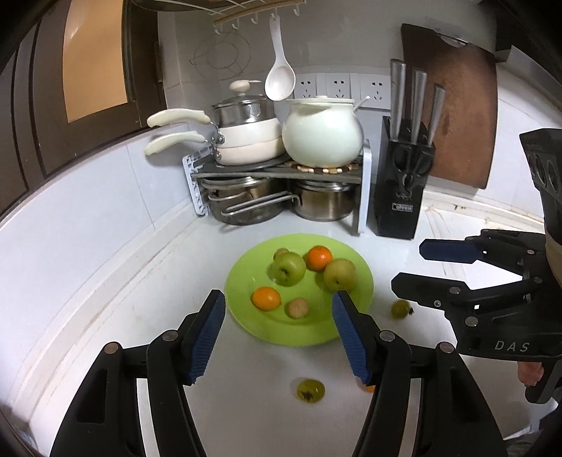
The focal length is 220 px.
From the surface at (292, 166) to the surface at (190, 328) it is 0.371 m.
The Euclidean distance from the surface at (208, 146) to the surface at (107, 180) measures 0.278 m.
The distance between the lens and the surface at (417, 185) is 0.329 m.
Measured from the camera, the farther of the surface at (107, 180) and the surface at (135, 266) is the surface at (135, 266).
